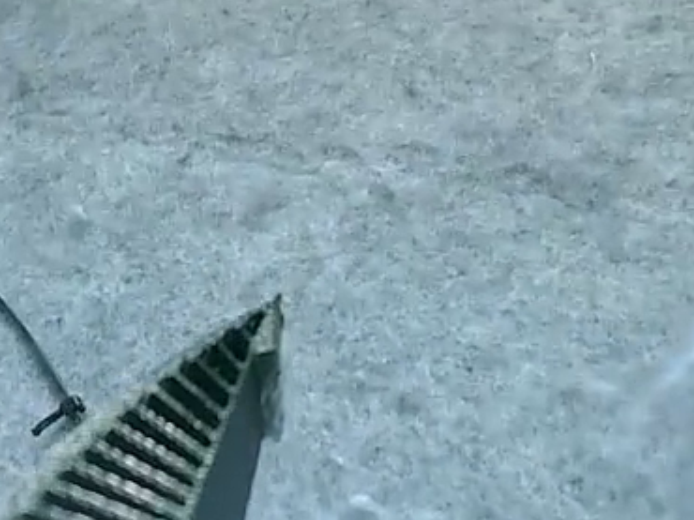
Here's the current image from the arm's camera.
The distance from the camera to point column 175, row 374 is 111 millimetres.
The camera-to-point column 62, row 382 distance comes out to 225 millimetres.
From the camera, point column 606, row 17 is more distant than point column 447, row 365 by 33 millimetres.
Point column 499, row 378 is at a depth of 203 millimetres.
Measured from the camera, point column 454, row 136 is 233 millimetres away.
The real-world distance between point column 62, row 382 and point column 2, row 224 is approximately 58 millimetres.
